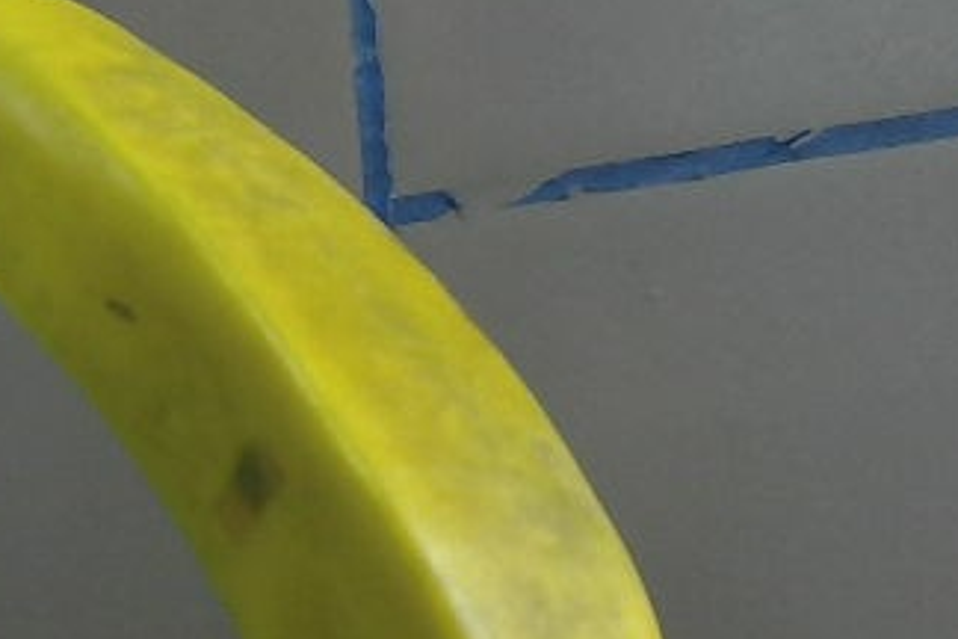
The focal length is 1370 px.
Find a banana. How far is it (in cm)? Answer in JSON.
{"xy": [421, 569], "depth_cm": 11.7}
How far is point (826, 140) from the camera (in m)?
0.415
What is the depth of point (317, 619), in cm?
12.2
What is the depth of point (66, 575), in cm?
40.7
